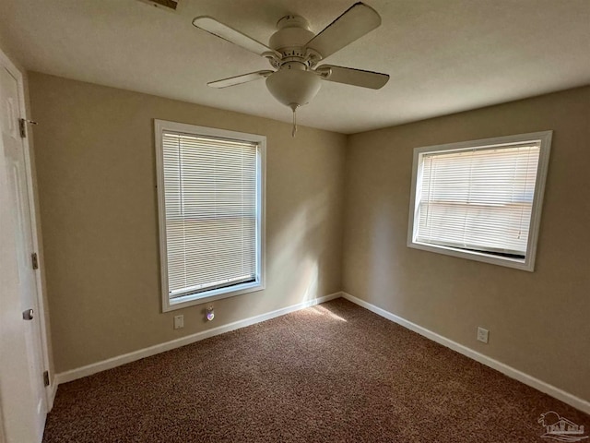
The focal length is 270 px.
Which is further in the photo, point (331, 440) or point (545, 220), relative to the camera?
point (545, 220)

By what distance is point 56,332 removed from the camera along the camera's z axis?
203cm

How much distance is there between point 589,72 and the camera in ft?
5.33

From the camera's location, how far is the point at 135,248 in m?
2.28

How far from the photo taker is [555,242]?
6.57ft

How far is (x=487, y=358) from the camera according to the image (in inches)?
94.9

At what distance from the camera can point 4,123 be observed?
137 cm

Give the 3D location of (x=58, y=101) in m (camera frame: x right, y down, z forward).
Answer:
(-1.66, -0.84, 1.88)

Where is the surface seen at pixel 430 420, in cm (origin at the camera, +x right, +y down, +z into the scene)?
(92, 135, 183)

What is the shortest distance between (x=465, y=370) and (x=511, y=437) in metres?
0.65

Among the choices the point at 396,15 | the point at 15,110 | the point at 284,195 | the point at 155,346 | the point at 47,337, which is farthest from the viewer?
the point at 284,195

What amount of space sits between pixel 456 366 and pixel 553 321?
826 mm

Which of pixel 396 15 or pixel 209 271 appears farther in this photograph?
pixel 209 271

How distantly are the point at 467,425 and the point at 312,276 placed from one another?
6.86ft

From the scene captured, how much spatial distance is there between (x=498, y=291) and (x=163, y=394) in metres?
2.85

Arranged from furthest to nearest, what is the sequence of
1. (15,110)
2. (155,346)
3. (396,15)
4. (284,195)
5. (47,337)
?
(284,195)
(155,346)
(47,337)
(15,110)
(396,15)

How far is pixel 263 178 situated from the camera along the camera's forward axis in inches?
115

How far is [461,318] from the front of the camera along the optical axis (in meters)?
2.59

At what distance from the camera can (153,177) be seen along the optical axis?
90.4 inches

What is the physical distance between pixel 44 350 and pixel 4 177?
1.50 metres

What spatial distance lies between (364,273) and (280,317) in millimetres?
1228

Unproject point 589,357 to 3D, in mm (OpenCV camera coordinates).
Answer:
(2072, 957, 1883)

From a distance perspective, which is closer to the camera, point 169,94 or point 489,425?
point 489,425
